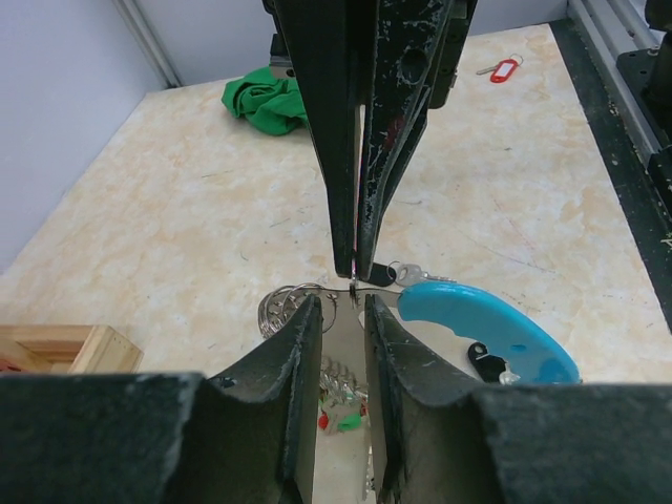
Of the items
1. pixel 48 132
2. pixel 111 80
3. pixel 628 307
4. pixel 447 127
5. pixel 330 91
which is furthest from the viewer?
pixel 111 80

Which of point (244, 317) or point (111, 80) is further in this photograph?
point (111, 80)

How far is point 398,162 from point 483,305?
0.067 m

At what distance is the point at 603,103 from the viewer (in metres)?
0.473

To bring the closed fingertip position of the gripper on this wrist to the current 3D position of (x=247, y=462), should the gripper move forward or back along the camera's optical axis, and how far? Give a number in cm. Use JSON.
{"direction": "back", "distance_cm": 10.0}

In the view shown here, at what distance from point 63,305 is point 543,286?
490mm

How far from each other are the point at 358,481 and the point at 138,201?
1.500 ft

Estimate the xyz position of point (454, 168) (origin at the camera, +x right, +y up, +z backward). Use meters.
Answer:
(0.122, 0.091, -0.443)

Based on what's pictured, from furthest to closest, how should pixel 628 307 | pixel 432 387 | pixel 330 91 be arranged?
pixel 628 307
pixel 330 91
pixel 432 387

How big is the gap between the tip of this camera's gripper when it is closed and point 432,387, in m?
0.079

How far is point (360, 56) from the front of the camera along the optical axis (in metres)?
0.120

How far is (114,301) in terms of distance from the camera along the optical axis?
43.7cm

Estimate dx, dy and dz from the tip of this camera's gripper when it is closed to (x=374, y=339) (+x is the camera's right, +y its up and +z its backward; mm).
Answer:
(8, -3, 43)

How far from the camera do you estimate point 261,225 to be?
1.507 ft

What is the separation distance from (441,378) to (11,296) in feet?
1.908

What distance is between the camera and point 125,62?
2.407 feet

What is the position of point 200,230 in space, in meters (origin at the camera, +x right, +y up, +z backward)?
(-0.165, 0.026, -0.478)

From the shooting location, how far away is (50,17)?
599 millimetres

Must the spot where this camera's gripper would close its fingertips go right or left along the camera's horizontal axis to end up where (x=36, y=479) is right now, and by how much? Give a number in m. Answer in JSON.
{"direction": "left", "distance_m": 0.023}

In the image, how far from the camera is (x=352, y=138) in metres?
0.132

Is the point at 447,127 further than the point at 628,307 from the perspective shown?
Yes

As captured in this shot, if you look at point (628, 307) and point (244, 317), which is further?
point (244, 317)

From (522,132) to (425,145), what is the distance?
0.348 ft

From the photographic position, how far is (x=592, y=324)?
11.86 inches

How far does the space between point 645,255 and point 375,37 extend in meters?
0.341

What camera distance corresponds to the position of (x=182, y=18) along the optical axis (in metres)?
0.733

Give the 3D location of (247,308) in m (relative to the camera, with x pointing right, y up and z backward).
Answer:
(-0.089, -0.053, -0.388)
